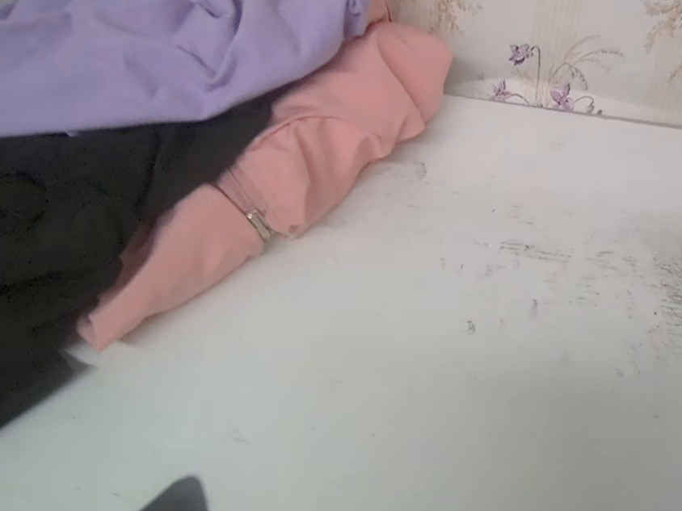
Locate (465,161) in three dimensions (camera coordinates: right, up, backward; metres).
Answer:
(0.094, 0.066, -0.392)

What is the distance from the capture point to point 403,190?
0.379 metres

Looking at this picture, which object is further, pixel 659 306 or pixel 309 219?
pixel 309 219

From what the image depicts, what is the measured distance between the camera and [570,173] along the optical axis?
0.372 metres

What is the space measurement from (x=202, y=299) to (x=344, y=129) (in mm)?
125

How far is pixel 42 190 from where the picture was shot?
0.311 meters

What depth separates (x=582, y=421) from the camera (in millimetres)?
263

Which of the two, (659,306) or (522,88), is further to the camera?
(522,88)

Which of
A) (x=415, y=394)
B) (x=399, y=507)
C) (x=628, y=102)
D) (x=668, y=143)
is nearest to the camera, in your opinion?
(x=399, y=507)

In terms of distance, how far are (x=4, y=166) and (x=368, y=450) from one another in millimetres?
225

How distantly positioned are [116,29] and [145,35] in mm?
15

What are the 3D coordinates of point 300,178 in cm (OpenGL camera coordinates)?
(-2.1, 4.3, -33.2)

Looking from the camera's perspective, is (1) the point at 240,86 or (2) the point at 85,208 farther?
(1) the point at 240,86

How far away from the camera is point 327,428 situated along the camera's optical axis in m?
0.283

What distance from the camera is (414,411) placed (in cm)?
28.1

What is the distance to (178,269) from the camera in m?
0.319

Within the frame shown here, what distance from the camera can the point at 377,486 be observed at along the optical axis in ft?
0.860

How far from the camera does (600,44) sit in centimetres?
41.1

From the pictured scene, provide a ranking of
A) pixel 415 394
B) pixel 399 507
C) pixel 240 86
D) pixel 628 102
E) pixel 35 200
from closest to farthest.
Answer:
pixel 399 507
pixel 415 394
pixel 35 200
pixel 240 86
pixel 628 102

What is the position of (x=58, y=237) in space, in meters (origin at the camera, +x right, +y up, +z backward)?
(-0.128, 0.010, -0.296)

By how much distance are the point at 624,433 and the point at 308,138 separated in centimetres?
23.4

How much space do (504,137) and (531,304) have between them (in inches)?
5.89

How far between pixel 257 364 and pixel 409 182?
0.154m
